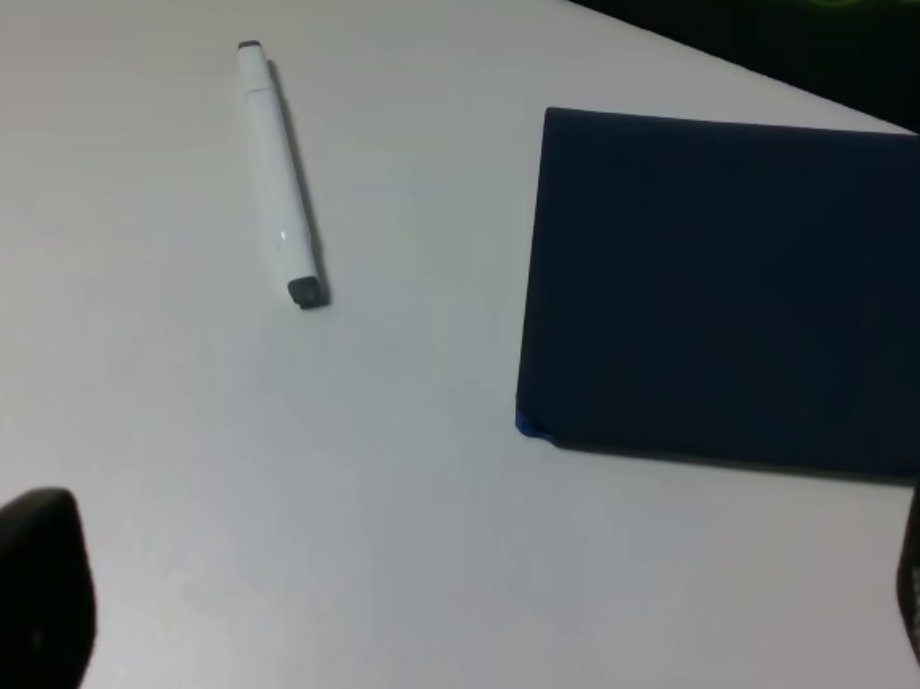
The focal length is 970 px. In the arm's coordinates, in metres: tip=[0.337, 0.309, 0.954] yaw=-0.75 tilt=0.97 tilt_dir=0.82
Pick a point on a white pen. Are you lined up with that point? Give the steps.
White pen: pixel (282, 176)
Spot straight below the gripper: below the picture
Offset right in the picture ~ -0.078 m
Offset up in the picture ~ 0.238 m
Picture right, in the arm's axes = (cos(yaw), sin(yaw)) = (cos(-0.75), sin(-0.75)) = (0.732, -0.682)
Picture up, in the arm's axes = (-sin(yaw), cos(yaw)) = (0.682, 0.732)
Move = offset right * picture right + offset up * picture up = -0.078 * (0.732, -0.682) + 0.238 * (0.682, 0.732) = (0.105, 0.227) m
Target = tip + move = (0.337, 0.309) + (0.105, 0.227) = (0.442, 0.536) m
Distance to move = sqrt(0.105**2 + 0.227**2) = 0.250 m
Lined up (within 0.02 m)? 0.250 >= 0.02, so no
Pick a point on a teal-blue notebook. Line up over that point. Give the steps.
Teal-blue notebook: pixel (738, 287)
Spot straight below the gripper: below the picture
Offset right in the picture ~ 0.113 m
Offset up in the picture ~ 0.180 m
Picture right, in the arm's axes = (cos(yaw), sin(yaw)) = (cos(-0.75), sin(-0.75)) = (0.732, -0.682)
Picture up, in the arm's axes = (-sin(yaw), cos(yaw)) = (0.682, 0.732)
Move = offset right * picture right + offset up * picture up = 0.113 * (0.732, -0.682) + 0.180 * (0.682, 0.732) = (0.205, 0.055) m
Target = tip + move = (0.337, 0.309) + (0.205, 0.055) = (0.542, 0.364) m
Distance to move = sqrt(0.205**2 + 0.055**2) = 0.212 m
Lined up before the move (within 0.02 m)? 0.212 >= 0.02, so no
